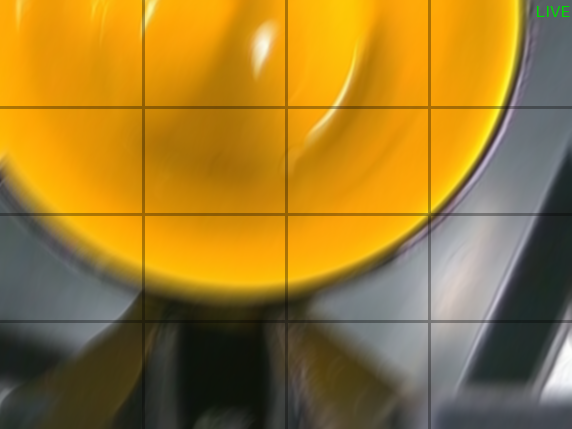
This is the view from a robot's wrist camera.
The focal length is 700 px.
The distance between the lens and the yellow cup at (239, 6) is 13.2 cm.
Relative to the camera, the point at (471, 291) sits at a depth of 26.3 cm.
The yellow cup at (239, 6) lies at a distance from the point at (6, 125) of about 5.2 cm.
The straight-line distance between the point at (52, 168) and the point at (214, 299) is 3.4 cm.
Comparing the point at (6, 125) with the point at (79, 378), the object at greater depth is the point at (6, 125).
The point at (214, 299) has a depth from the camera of 10.8 cm.
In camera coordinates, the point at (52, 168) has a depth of 11.2 cm.
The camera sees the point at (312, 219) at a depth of 12.2 cm.
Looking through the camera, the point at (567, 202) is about 25.6 cm away.
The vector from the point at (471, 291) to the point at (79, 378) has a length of 20.2 cm.
